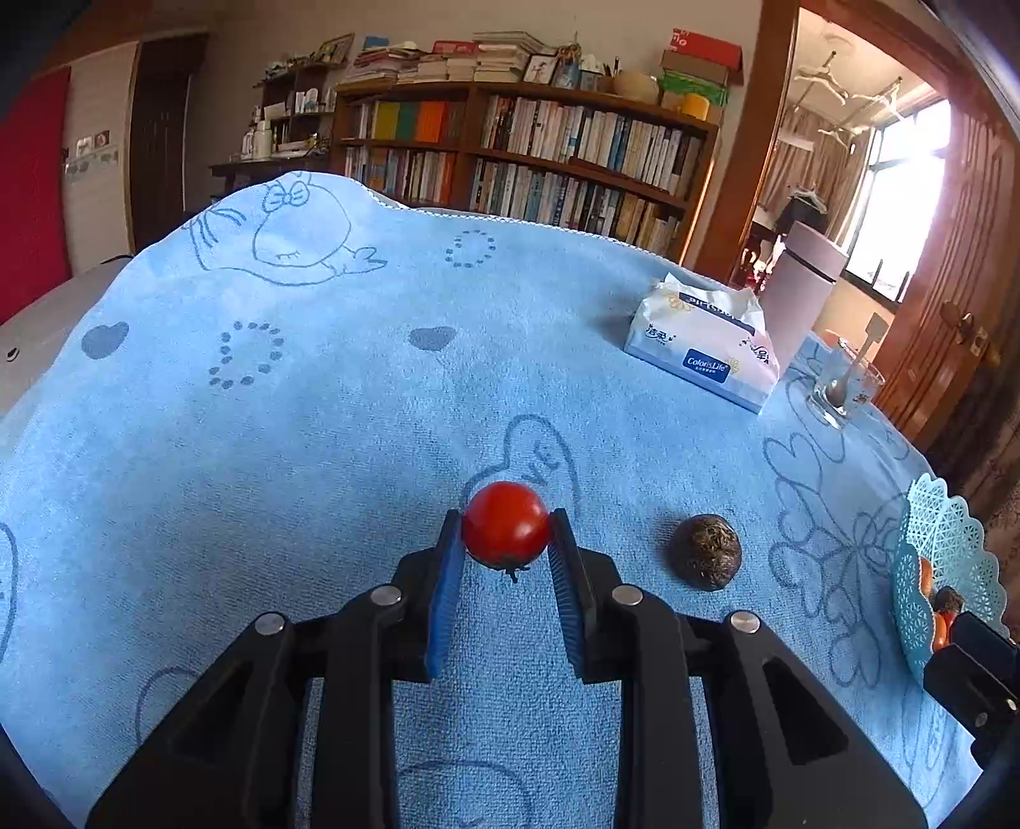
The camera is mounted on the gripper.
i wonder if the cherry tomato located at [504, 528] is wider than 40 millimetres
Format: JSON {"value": false}
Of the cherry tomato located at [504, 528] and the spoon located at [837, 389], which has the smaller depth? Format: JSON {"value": "cherry tomato"}
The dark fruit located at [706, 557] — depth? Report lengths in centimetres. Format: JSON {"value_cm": 15.2}
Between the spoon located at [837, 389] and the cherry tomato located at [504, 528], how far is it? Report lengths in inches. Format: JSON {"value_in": 15.6}
